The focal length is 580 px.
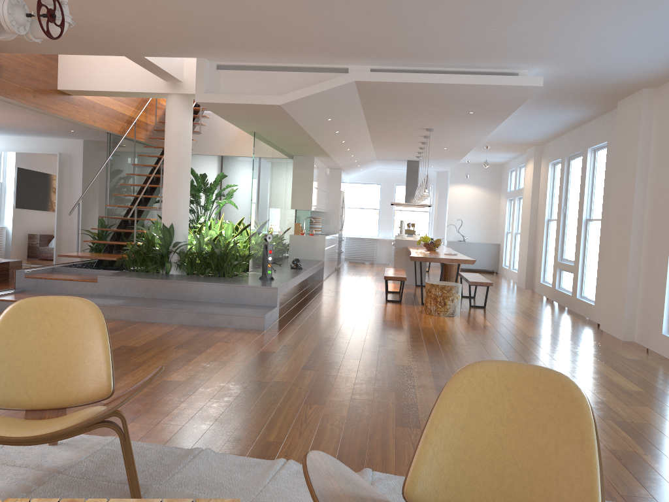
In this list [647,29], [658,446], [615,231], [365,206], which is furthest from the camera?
[365,206]

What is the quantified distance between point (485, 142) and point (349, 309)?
4992 millimetres

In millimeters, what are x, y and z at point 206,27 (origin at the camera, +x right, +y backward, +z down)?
(-1069, -4851, -1874)

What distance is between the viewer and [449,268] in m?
10.5

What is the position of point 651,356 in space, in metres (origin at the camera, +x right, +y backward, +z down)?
(3.05, -5.57, 1.01)

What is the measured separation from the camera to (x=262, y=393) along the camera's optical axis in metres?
3.79

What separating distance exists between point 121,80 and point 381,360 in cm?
481

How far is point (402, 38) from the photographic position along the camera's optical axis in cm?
487

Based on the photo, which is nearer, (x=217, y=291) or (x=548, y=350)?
(x=548, y=350)

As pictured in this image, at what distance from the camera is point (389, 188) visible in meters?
15.6

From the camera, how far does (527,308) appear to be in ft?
27.8

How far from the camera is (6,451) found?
2.69m

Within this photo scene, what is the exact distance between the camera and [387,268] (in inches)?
370

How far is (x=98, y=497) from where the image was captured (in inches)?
91.7

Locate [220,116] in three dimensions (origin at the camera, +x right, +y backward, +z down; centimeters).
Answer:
(-131, -666, -155)

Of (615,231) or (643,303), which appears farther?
(615,231)

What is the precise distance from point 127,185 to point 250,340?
4.59 meters

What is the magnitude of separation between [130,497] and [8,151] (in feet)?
33.4

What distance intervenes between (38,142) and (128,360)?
7.85 m

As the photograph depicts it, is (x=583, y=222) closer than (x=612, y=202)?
No

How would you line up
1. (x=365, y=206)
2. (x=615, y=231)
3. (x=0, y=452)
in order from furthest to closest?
1. (x=365, y=206)
2. (x=615, y=231)
3. (x=0, y=452)

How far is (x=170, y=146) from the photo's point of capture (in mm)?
7095

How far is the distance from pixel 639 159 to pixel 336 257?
302 inches
